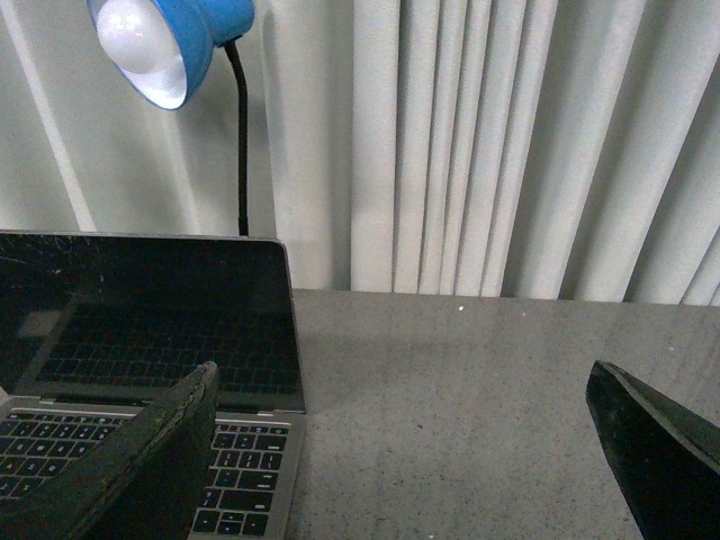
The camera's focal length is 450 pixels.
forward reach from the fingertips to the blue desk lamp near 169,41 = 32.5 centimetres
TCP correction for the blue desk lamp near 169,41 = left 16.2 centimetres / up 5.4 centimetres
